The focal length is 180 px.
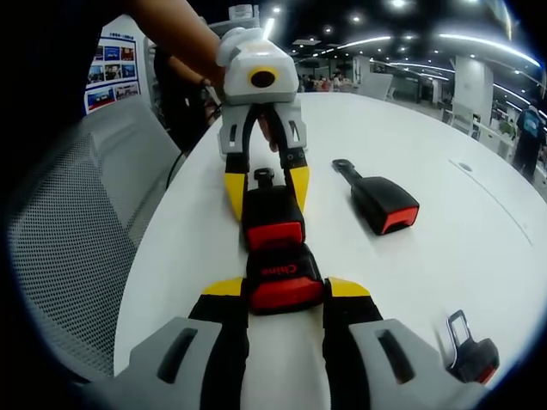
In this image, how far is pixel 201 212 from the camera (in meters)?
0.217

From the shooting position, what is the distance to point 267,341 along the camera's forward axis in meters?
0.098

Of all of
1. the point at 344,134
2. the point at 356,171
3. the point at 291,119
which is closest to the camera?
the point at 291,119

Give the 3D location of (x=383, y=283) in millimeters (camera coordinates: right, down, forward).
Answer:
(88, 64, 118)

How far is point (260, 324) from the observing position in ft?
0.358

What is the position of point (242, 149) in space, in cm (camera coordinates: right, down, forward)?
(-3.2, -5.7, 18.1)

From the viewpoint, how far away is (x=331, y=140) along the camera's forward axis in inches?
14.49

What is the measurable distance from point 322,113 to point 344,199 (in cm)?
55.6

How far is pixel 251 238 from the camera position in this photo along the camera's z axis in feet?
0.474

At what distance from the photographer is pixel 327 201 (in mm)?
208

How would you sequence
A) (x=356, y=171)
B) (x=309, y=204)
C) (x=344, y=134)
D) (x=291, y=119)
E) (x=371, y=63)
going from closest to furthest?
(x=291, y=119) < (x=309, y=204) < (x=356, y=171) < (x=344, y=134) < (x=371, y=63)

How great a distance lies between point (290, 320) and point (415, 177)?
0.280m

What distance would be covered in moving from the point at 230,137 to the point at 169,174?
230 mm

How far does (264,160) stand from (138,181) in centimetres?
24.2

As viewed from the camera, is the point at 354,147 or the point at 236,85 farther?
the point at 354,147

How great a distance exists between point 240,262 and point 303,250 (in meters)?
0.061

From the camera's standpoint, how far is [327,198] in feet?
0.694

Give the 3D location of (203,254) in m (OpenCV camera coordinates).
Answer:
(-0.069, 0.049, 0.165)

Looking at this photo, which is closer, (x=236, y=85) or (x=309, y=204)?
(x=236, y=85)

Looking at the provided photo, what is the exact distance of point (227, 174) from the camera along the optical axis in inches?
7.11

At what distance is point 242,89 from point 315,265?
16.1 cm

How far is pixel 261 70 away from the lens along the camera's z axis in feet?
0.423

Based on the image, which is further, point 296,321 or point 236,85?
point 236,85
